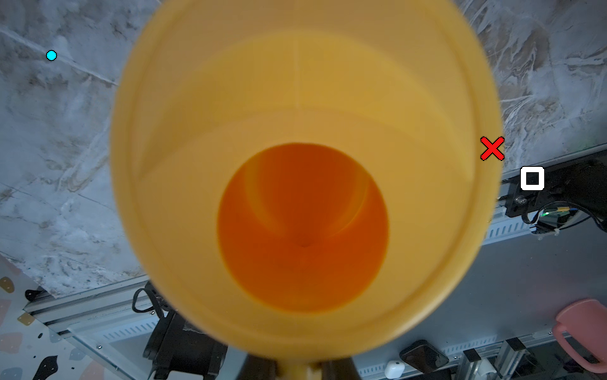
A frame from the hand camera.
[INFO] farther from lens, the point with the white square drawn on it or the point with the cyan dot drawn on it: point with the white square drawn on it
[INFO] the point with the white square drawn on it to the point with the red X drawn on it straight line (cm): 41.8
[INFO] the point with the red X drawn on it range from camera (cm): 4.7
